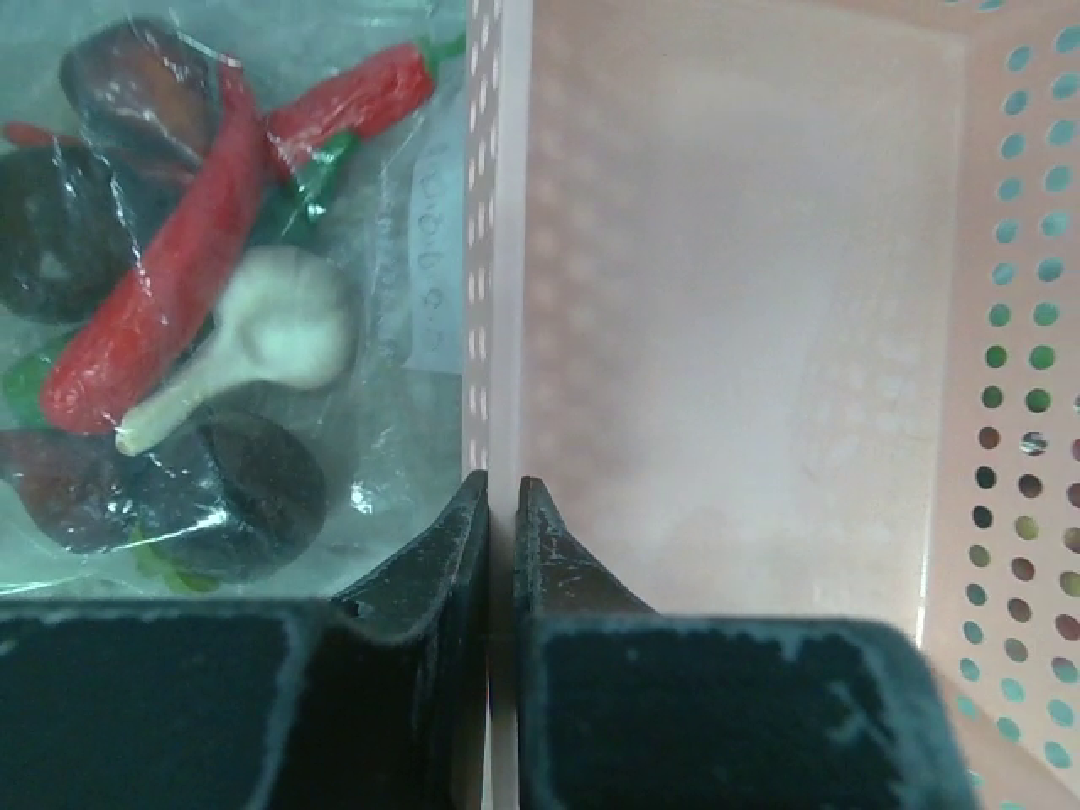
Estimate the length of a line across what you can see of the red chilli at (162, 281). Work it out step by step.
Actual span ≈ 13.6 cm
Edges: (79, 432), (257, 114)
Apparent span = √((257 − 79)² + (432 − 114)²) = 364 px
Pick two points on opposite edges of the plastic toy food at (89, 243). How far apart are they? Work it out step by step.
Actual span ≈ 5.9 cm
Edges: (89, 149), (89, 316)
Apparent span = 316 − 149 = 167 px
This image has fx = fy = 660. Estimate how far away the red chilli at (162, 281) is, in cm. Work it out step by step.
Depth = focal length × actual span ÷ apparent span = 660 × 13.6 ÷ 364 = 24.7 cm
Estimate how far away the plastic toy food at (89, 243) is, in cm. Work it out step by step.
Depth = focal length × actual span ÷ apparent span = 660 × 5.9 ÷ 167 = 23.3 cm
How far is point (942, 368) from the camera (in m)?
0.25
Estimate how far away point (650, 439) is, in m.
0.22
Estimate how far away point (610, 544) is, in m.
0.22
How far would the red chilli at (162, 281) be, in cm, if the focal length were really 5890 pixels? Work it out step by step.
Depth = focal length × actual span ÷ apparent span = 5890 × 13.6 ÷ 364 = 220.1 cm
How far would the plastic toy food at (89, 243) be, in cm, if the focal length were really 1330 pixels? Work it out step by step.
Depth = focal length × actual span ÷ apparent span = 1330 × 5.9 ÷ 167 = 47.0 cm
